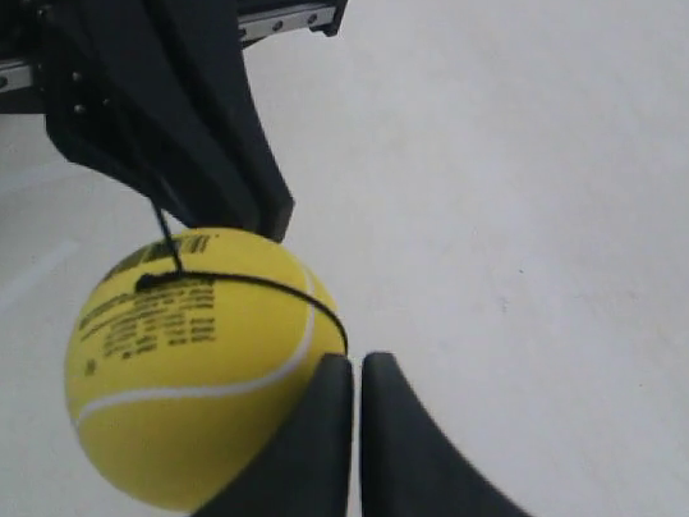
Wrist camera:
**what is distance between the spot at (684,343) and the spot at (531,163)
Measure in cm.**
13.9

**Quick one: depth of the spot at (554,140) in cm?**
39.9

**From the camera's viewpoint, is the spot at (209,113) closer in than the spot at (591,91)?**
yes

